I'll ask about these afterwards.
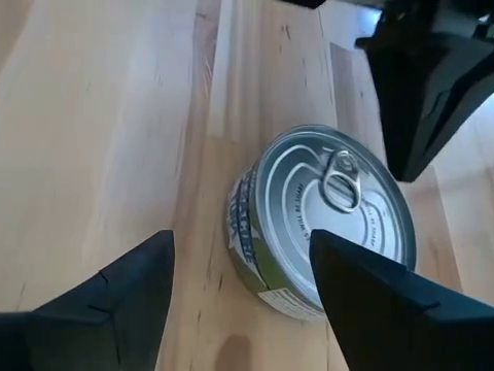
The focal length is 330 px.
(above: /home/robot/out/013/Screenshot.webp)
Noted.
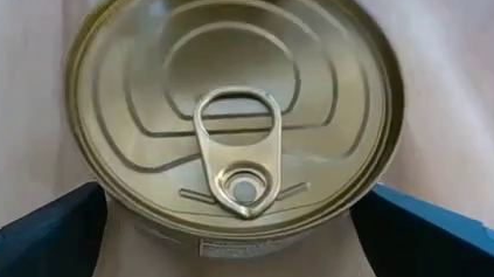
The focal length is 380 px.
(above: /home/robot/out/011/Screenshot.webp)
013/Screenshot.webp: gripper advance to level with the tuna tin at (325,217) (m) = 0.033
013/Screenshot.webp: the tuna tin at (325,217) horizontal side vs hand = right
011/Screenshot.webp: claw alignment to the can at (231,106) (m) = 0.003 to the left, 0.029 up
